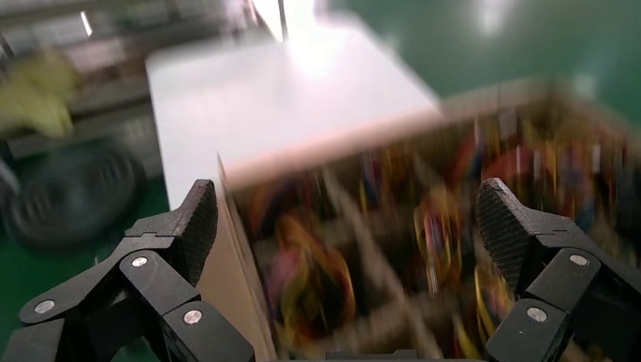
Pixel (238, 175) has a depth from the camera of 36 centimeters.
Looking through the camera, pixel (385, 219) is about 36 centimeters away.
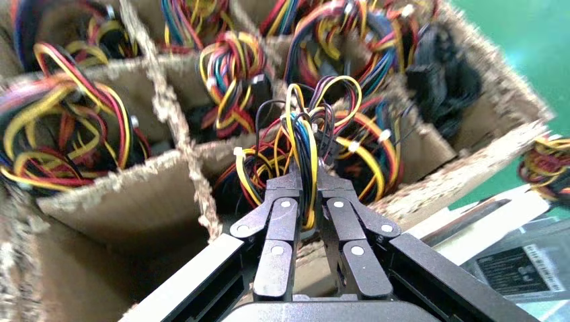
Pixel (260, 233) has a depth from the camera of 10 centimeters.
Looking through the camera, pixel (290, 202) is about 11 centimeters away.
